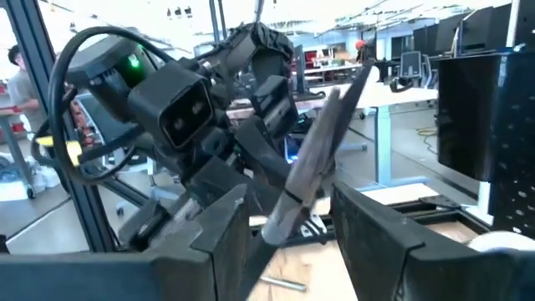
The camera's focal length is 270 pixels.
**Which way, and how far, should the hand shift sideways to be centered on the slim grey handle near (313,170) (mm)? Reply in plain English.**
Taken left-right from the claw, the slim grey handle near (313,170) is located 12 millimetres to the right.

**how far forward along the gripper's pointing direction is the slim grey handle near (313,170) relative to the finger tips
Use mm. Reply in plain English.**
Only counting the approach direction, the slim grey handle near (313,170) is forward of the fingertip plane by 21 millimetres.

